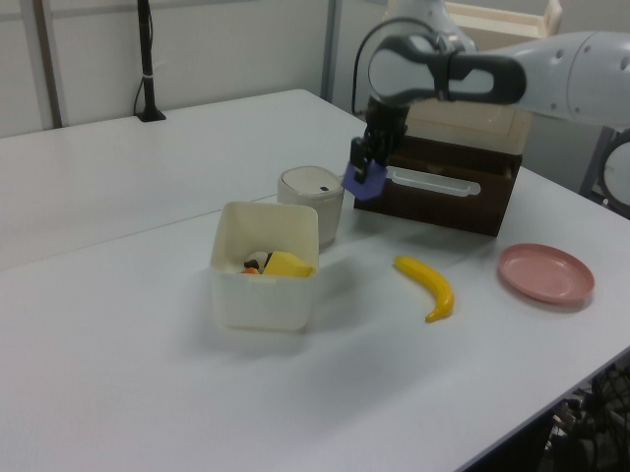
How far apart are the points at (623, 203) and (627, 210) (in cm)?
1.0
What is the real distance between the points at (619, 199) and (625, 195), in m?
0.011
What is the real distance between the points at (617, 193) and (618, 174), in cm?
2.1
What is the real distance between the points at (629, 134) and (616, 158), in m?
0.029
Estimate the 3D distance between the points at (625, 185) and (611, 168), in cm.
2.4
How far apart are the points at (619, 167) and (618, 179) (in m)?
0.012
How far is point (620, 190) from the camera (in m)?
0.630
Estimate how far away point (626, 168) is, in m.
0.619
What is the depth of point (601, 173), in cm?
65.8
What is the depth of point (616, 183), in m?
0.632
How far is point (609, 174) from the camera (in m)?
0.639
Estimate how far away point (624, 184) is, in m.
0.623
